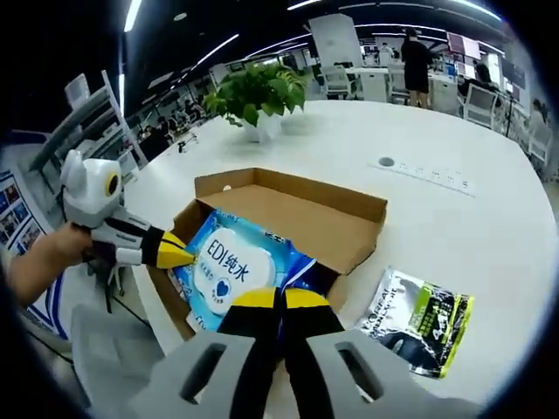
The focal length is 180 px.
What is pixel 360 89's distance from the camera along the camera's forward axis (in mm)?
2448

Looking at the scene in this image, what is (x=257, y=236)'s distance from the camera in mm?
166

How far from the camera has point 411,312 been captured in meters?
0.16

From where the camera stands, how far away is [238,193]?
36.1 cm

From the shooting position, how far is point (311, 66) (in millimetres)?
4291

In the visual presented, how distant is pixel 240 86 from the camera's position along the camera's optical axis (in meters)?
0.49

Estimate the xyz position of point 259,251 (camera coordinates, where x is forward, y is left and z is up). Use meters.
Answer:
(0.152, 0.017, -0.039)

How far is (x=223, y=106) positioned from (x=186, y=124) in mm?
5749

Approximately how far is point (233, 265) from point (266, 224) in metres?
0.09

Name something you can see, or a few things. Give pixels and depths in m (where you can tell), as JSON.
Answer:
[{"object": "pack", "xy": [229, 261], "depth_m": 0.162}, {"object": "white round table", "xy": [455, 227]}, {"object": "potted plant", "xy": [255, 92], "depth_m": 0.510}, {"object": "box", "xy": [297, 205], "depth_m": 0.316}]

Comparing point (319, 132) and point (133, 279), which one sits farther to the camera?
point (133, 279)

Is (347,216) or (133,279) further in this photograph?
(133,279)

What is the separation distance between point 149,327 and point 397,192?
22.27 inches

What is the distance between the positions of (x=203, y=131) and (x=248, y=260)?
1417 mm

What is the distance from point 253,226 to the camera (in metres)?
0.17

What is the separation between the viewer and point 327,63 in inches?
156.10

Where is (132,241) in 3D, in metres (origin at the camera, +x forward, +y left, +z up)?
(0.154, 0.165, -0.039)

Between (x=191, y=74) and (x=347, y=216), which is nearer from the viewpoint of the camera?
(x=347, y=216)
